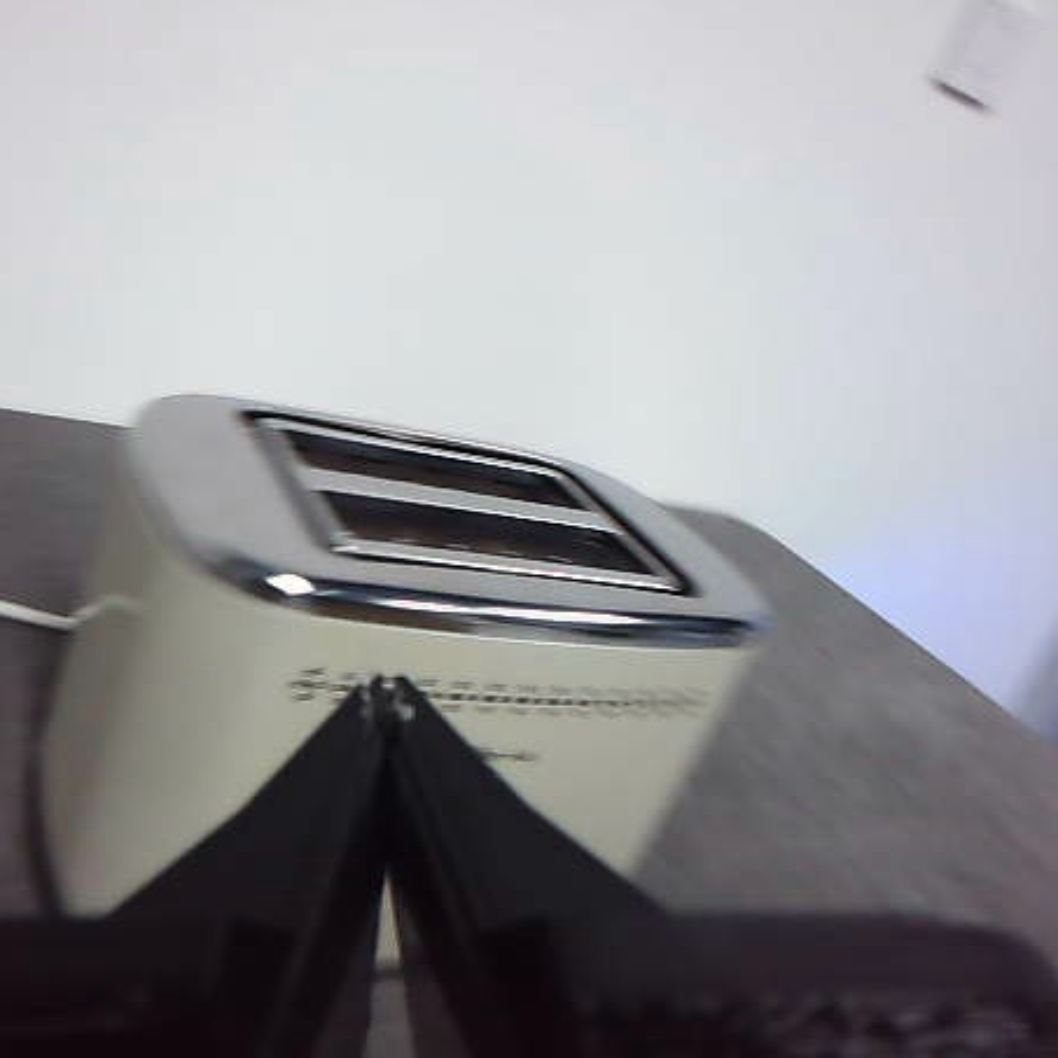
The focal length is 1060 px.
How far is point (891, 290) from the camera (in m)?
1.051
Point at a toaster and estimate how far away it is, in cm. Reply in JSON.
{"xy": [290, 557], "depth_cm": 32.2}
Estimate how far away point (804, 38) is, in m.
0.898
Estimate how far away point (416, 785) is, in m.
0.101
